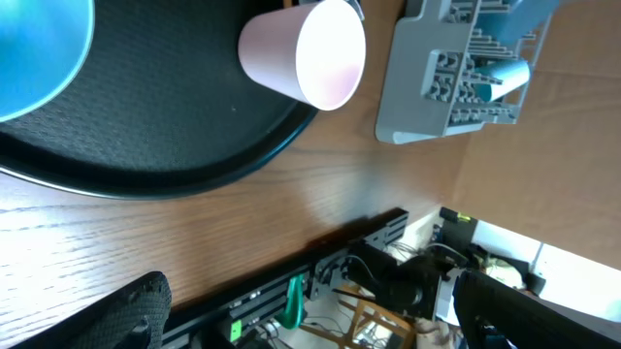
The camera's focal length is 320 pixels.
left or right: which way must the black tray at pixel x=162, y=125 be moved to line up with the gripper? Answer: right
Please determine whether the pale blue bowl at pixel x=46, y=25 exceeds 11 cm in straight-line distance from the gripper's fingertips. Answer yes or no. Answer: Yes.
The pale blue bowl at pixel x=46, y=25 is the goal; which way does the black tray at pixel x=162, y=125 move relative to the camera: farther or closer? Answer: closer
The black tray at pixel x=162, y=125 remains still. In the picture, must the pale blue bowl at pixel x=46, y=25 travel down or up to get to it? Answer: down
